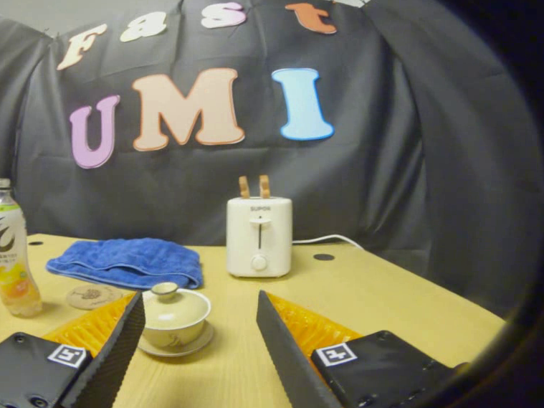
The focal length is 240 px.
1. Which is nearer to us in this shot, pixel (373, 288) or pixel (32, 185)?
pixel (373, 288)
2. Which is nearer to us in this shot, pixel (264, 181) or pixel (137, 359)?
pixel (137, 359)
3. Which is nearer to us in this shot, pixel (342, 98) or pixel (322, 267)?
pixel (322, 267)
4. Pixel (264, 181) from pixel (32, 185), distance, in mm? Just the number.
957
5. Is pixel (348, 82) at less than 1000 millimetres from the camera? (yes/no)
yes
